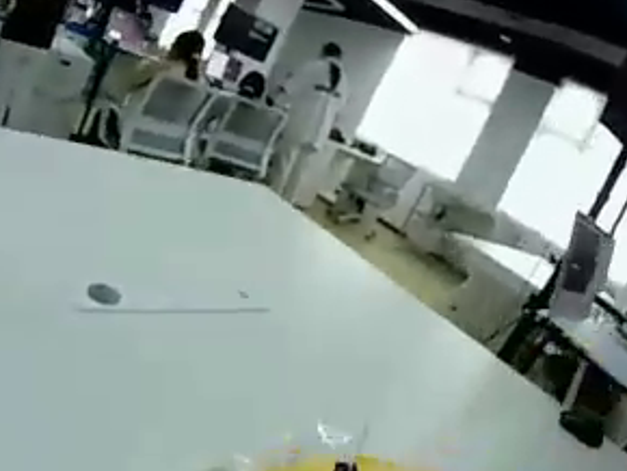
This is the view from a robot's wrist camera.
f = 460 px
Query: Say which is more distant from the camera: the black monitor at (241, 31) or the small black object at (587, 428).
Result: black monitor
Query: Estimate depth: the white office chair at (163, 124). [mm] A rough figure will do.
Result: 2516
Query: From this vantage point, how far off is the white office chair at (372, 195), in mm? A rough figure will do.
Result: 4984
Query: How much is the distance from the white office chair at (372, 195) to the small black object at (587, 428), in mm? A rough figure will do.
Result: 4393
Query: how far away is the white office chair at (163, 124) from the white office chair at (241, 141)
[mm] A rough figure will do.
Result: 821
